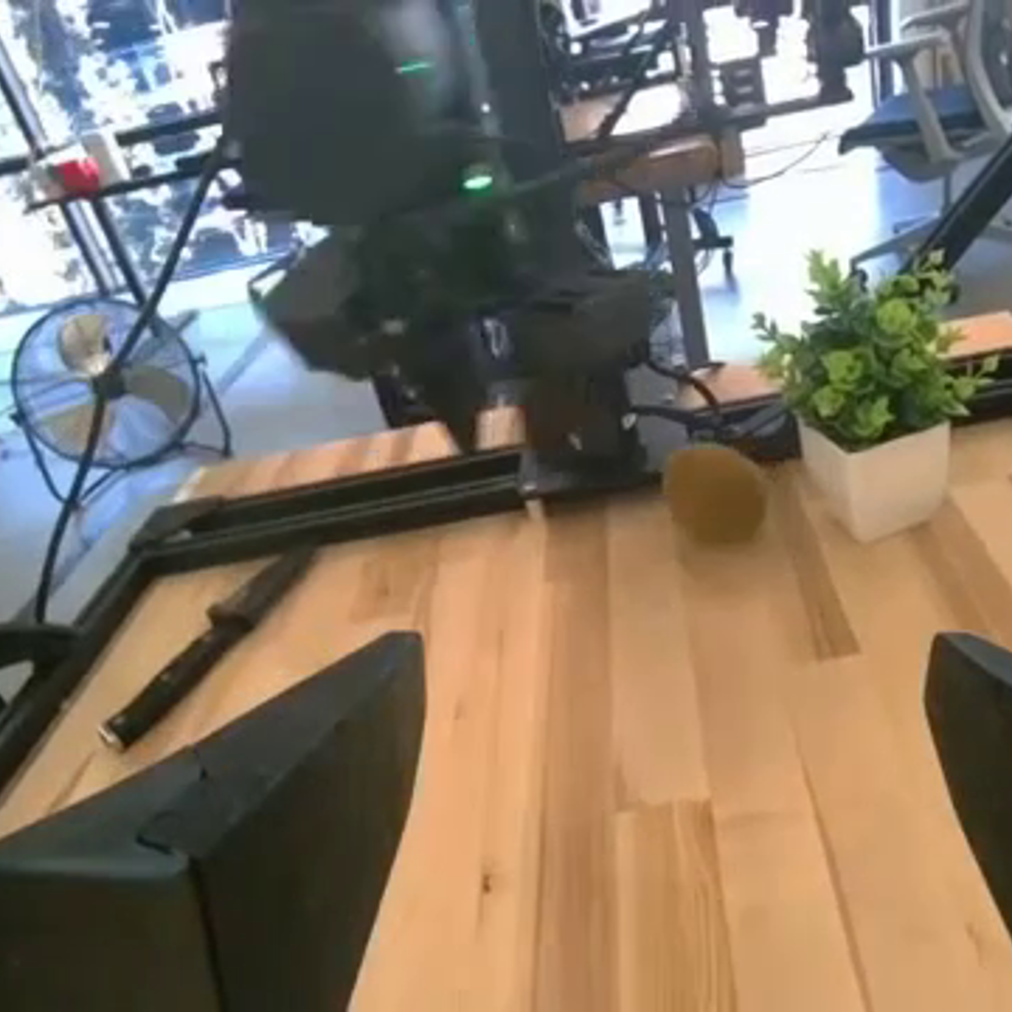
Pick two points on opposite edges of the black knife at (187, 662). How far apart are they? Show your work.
Physical span ≈ 18.8 cm
Edges: (106, 744), (300, 549)
Span in pixels = sqrt((300 - 106)^2 + (744 - 549)^2) = 275 px
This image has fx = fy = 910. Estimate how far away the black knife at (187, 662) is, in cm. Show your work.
Distance from the camera = focal length * physical span / span in pixels = 910 * 18.8 / 275 = 62.2 cm
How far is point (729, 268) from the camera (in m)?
3.33
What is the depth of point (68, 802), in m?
0.50
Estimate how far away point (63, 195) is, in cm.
370.2
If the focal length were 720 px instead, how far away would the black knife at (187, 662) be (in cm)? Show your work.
Distance from the camera = focal length * physical span / span in pixels = 720 * 18.8 / 275 = 49.2 cm
